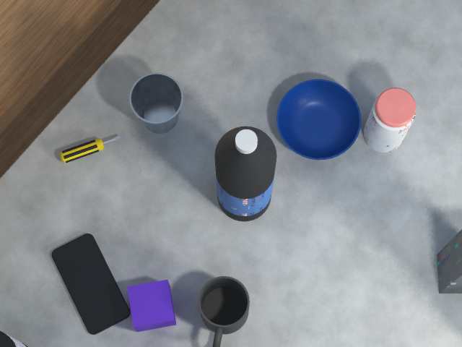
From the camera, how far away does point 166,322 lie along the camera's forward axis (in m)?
1.633

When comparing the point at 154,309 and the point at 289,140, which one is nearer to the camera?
the point at 154,309

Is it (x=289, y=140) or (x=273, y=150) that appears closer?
(x=273, y=150)

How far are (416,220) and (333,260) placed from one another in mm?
152

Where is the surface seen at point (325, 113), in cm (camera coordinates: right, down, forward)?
(15.7, -10.0, 177.3)

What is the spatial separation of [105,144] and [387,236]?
48.2cm

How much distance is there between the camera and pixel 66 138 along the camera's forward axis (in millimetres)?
1766

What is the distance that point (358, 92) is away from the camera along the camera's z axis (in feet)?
5.861

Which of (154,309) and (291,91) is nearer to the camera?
(154,309)

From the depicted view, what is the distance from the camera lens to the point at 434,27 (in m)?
1.816

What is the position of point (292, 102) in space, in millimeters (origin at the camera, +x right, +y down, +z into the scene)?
(101, -117, 1761)

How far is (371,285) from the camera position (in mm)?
1703

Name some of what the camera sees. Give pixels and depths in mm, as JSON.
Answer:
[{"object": "phone", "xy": [91, 284], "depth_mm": 1696}, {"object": "screwdriver", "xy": [85, 149], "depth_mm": 1740}]

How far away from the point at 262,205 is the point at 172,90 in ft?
0.793

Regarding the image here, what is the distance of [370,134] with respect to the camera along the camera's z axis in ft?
5.605

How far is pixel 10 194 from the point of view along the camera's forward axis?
174.2 cm

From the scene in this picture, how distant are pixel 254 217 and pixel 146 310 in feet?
0.765

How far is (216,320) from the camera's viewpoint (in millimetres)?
1685
